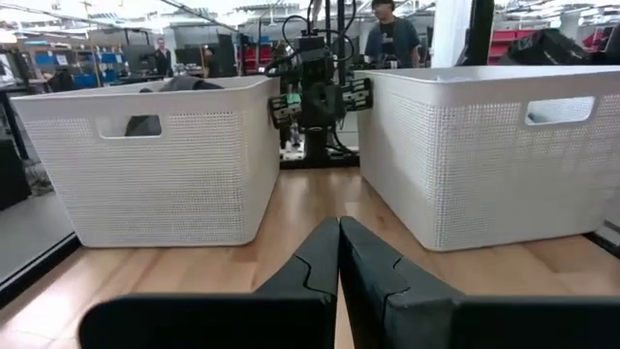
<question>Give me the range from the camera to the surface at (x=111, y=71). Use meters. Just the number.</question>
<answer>5.227</answer>
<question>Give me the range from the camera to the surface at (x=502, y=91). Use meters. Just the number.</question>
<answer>0.349</answer>
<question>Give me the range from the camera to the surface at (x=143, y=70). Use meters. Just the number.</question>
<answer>5.342</answer>
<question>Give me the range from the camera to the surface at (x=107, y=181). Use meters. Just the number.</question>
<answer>0.408</answer>
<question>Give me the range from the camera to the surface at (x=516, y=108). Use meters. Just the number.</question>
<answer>0.358</answer>
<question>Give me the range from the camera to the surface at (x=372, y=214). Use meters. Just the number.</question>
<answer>0.523</answer>
